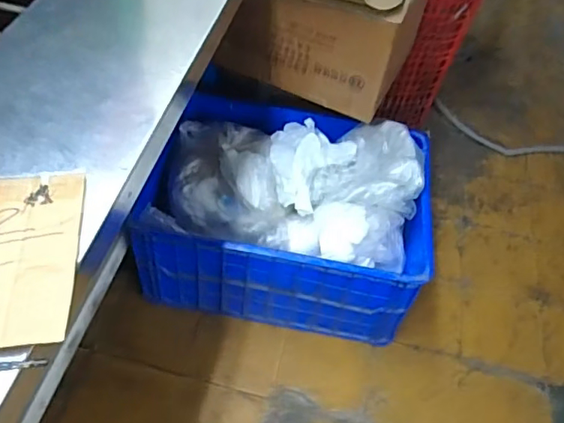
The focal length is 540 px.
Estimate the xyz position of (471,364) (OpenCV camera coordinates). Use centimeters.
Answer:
(45.8, 36.9, 133.7)

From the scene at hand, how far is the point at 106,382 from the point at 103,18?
77.6 cm

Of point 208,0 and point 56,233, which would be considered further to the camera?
point 208,0

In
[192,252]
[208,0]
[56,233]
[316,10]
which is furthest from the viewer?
[192,252]

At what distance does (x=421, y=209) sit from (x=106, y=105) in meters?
0.771

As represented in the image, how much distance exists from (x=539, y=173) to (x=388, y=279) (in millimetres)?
976

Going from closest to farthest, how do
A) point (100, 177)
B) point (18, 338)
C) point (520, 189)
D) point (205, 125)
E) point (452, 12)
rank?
point (18, 338), point (100, 177), point (205, 125), point (452, 12), point (520, 189)

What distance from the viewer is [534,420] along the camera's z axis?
1229 millimetres

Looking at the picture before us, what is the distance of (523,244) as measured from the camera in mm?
1569

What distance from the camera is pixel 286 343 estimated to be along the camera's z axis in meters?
1.301

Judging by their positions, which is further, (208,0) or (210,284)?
(210,284)

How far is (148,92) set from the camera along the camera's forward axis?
0.615 metres

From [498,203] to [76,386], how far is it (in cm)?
126.6

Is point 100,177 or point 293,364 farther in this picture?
point 293,364

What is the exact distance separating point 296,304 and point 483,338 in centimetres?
51.2

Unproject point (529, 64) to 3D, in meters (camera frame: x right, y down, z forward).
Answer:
(1.037, -0.619, 2.206)

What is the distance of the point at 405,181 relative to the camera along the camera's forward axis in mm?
1179

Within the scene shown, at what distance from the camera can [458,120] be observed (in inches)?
72.68

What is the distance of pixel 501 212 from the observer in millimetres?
1634

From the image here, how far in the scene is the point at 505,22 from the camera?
7.602 ft

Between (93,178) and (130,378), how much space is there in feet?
2.500

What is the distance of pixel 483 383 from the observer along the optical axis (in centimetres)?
129.5

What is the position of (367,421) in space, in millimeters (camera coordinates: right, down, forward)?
(185, 451, 1204)
